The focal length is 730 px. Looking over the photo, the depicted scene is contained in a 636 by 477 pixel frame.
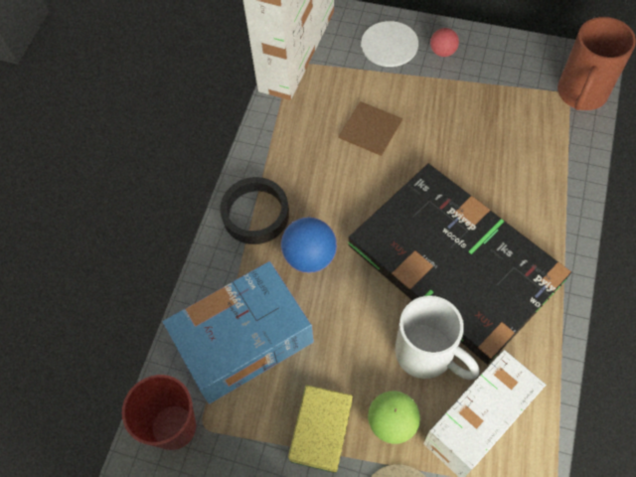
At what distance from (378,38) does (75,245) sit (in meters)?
1.17

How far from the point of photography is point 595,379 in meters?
1.77

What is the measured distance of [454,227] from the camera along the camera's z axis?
3.202 ft

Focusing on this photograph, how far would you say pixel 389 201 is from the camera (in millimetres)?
997

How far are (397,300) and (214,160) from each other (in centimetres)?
124.0

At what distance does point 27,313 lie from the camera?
1898mm

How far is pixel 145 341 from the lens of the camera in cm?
185.3

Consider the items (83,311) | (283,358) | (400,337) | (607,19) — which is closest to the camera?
(400,337)

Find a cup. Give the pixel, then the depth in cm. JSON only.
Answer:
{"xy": [160, 412], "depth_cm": 90.0}

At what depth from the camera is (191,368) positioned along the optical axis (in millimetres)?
863

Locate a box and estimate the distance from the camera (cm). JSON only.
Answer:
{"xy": [483, 413], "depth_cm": 81.9}

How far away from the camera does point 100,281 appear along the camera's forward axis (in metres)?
1.93

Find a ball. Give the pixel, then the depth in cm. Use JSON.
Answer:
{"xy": [444, 42], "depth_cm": 111.0}

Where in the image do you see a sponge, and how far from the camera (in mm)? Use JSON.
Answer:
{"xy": [320, 428], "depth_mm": 862}

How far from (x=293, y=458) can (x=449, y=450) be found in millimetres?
179

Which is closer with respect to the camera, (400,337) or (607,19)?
(400,337)

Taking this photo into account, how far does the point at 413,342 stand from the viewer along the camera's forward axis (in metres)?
0.93

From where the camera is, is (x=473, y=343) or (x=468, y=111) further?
(x=468, y=111)

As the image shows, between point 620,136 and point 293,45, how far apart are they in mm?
1368

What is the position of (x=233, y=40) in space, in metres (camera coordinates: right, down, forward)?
(-0.267, -0.624, 2.298)

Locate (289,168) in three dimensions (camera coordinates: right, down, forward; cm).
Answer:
(-4.1, -10.1, 106.1)
